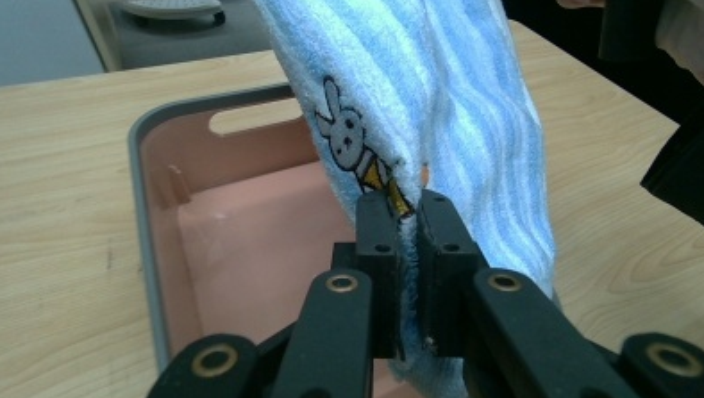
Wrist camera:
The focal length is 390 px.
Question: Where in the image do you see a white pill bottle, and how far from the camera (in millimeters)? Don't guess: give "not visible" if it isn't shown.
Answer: not visible

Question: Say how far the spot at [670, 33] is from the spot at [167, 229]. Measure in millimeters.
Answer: About 317 mm.

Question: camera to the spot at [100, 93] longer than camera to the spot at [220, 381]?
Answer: Yes.

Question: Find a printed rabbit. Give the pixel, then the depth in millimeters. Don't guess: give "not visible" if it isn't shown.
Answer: [343, 138], 111 mm

